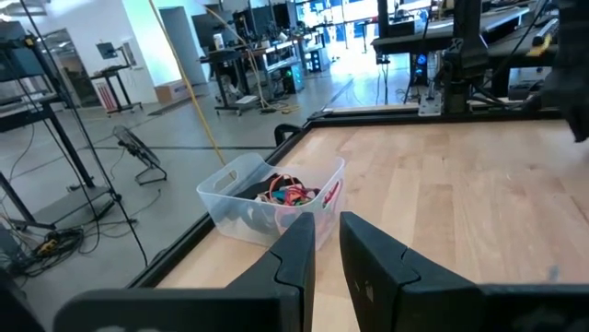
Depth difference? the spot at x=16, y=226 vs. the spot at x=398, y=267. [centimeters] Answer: roughly 227 cm
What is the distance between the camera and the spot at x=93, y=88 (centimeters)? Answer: roughly 567 cm
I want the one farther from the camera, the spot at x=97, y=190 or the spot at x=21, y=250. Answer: the spot at x=97, y=190
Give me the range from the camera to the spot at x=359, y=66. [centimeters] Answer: roughly 508 cm
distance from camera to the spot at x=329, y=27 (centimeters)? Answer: roughly 482 cm
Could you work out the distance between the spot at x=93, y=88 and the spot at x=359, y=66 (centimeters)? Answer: roughly 502 cm
